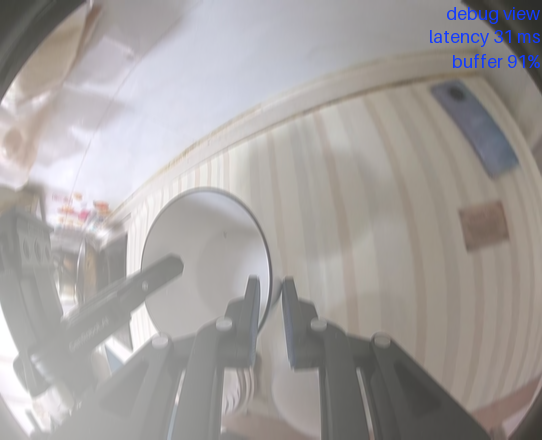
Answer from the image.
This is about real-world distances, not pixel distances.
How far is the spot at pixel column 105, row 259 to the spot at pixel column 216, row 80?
roughly 67.4 cm

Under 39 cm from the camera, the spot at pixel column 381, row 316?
yes

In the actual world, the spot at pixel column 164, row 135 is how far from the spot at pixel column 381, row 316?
roughly 41.9 cm

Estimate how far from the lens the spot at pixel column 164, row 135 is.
roughly 30.7 cm

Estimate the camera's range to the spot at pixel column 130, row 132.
roughly 27.3 cm

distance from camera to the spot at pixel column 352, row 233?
roughly 22.5 cm

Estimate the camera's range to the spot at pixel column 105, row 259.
roughly 55.5 cm

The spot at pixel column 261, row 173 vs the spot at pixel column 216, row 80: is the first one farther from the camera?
yes

